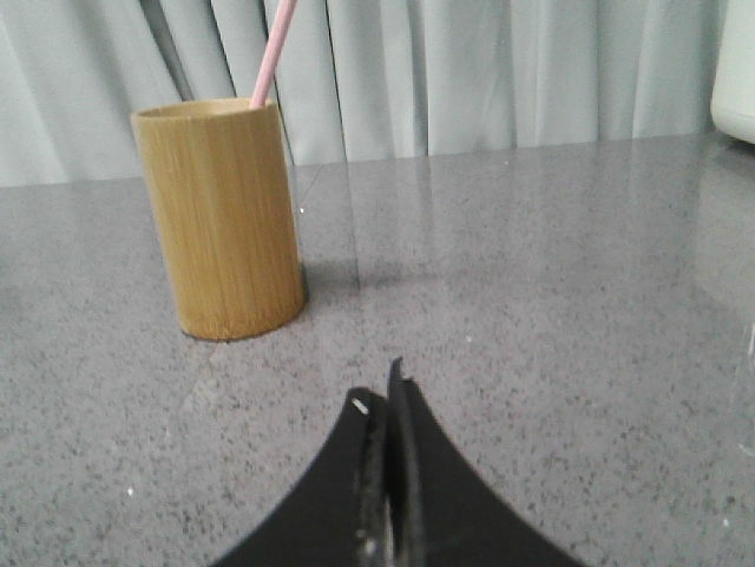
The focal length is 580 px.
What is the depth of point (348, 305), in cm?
37.9
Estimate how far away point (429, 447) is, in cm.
8.7
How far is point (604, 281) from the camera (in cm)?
37.7
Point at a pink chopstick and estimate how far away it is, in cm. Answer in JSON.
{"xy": [281, 26], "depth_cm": 30.6}
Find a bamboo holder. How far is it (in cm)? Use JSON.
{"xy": [210, 154], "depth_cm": 30.7}
